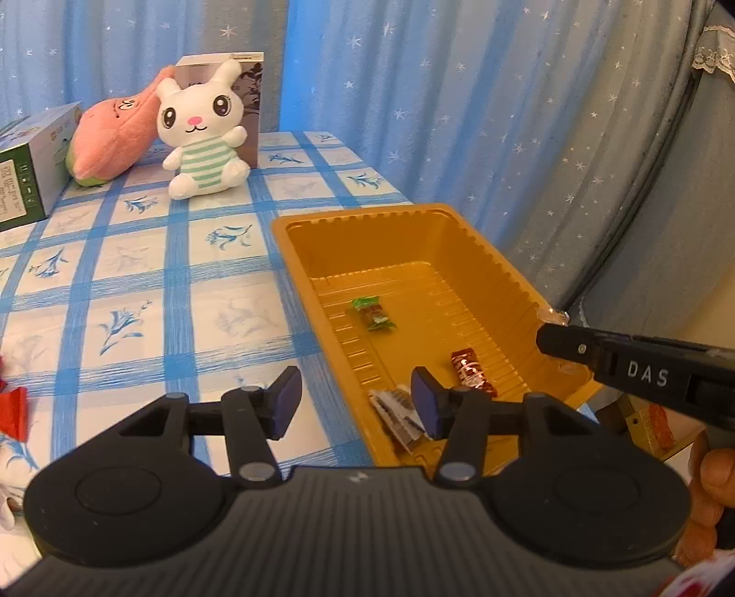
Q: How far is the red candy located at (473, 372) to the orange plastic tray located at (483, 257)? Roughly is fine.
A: 126 millimeters
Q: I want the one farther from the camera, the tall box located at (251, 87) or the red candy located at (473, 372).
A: The tall box
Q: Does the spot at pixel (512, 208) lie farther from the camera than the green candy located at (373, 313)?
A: Yes
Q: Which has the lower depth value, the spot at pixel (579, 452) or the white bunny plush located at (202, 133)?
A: The spot at pixel (579, 452)
